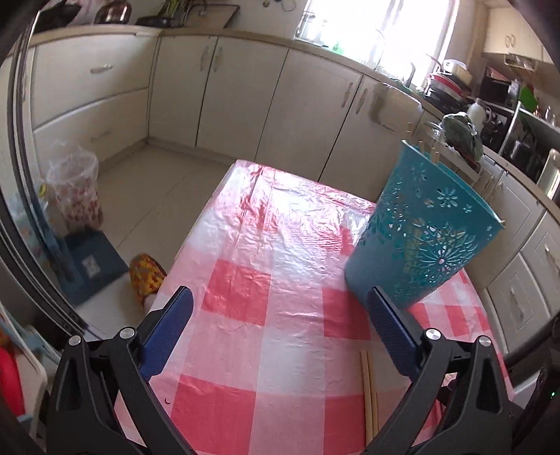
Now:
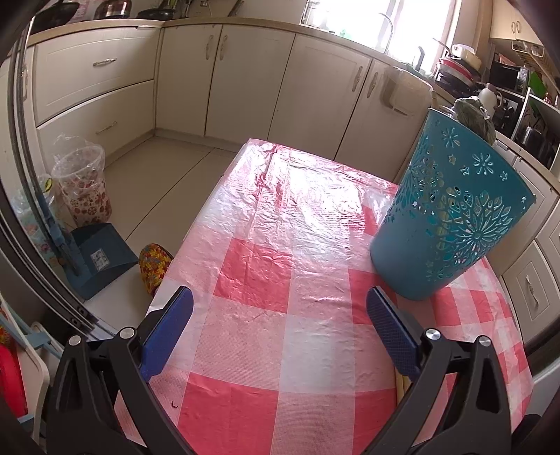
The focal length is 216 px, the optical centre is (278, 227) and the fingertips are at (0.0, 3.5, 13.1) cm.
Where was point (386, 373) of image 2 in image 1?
[353, 381]
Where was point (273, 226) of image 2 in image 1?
[255, 248]
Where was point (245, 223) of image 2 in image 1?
[229, 245]
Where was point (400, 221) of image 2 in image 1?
[371, 245]
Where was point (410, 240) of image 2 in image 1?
[378, 263]
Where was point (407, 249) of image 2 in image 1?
[376, 271]
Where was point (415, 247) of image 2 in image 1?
[384, 269]
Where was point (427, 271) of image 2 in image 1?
[395, 291]
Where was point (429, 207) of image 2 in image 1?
[396, 235]
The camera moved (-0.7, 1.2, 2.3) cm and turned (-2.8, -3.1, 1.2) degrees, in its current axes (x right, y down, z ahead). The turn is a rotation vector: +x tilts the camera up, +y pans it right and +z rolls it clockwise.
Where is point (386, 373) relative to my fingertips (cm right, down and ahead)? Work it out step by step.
Match in image 1: (353, 381)
Lens distortion: too large to triangulate
Estimated depth ~ 12.2 cm
Right of the camera ~ 8.2 cm
Down from the camera ~ 11.2 cm
From the fingertips = (right, down, depth) - fingertips = (8.2, 11.2, 12.2) - (0.0, 3.5, 13.1) = (8.2, 7.7, -0.9) cm
Is that point where the fingertips would close? no
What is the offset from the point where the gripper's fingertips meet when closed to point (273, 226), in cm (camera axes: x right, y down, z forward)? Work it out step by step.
Match in image 1: (255, 248)
Lens distortion: small
Without the rotation = (255, 248) rotated by (2.8, 3.1, -1.2) degrees = (267, 238)
Parallax in y = 238 - 226 = 12 px
Pixels from centre = 238 - 227 = 11 px
Depth = (focal length * move down - pixels from centre * move ahead) / parallax = (216 * 1.2 - 11 * 2.3) / 12 = (259.2 - 25.3) / 12 = 233.9 / 12 = 19.5 cm
Right of the camera = (x - centre x) * depth / focal length = (273 - 278) * 19.5 / 216 = -0.5 cm
Down from the camera = (y - centre y) * depth / focal length = (226 - 227) * 19.5 / 216 = -0.1 cm
From the fingertips = (right, down, depth) - fingertips = (-0.5, -0.1, 19.5) - (0.0, 3.5, 13.1) = (-0.5, -3.6, 6.4) cm
Is that point where the fingertips would close? no
